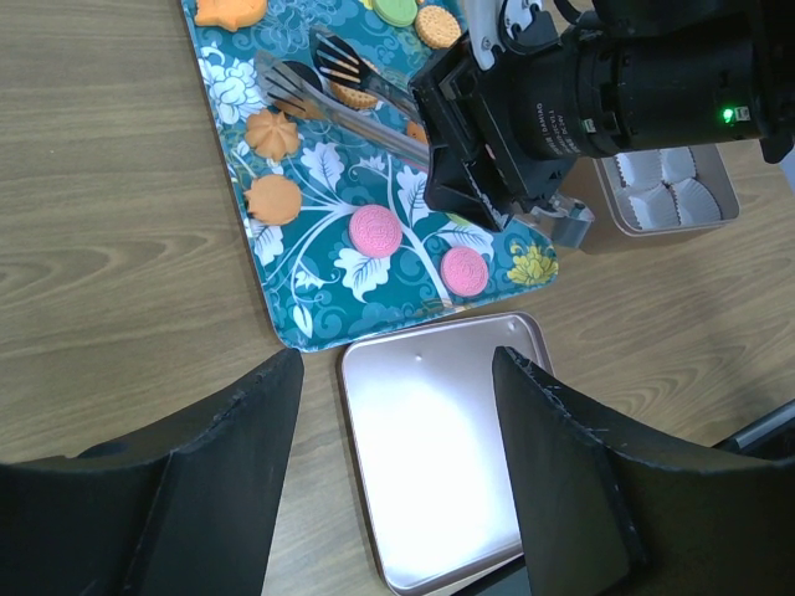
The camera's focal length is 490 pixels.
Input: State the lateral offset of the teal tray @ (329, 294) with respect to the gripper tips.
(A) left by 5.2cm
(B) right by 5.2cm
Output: A
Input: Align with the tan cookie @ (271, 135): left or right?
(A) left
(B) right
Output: A
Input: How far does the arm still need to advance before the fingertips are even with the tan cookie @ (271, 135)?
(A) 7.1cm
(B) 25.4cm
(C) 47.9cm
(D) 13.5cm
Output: B
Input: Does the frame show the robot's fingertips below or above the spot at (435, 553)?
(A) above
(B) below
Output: A
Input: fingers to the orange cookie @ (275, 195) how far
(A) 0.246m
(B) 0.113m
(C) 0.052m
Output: A
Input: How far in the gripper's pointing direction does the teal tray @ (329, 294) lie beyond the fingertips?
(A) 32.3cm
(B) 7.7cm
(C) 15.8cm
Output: C
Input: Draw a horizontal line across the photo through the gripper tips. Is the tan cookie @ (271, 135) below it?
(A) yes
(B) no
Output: B
